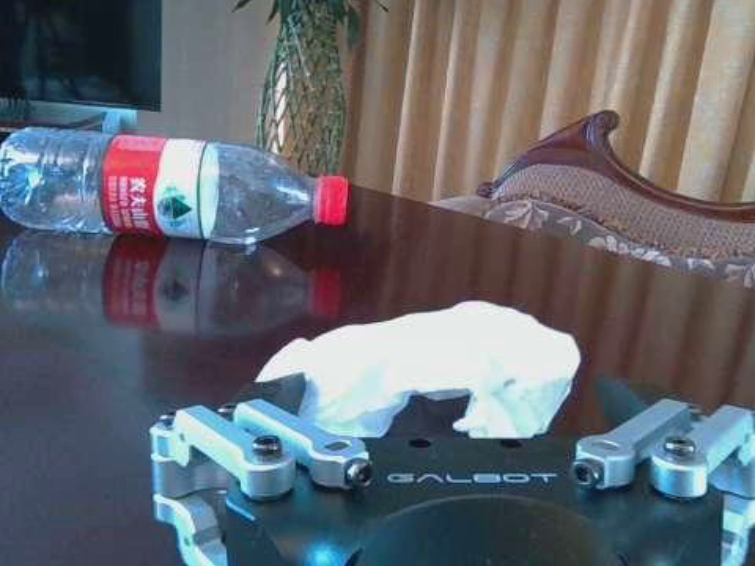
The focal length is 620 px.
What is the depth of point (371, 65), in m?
2.689
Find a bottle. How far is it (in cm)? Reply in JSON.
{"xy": [62, 180], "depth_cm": 36.4}
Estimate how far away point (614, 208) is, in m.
1.594
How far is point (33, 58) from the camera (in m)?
2.099
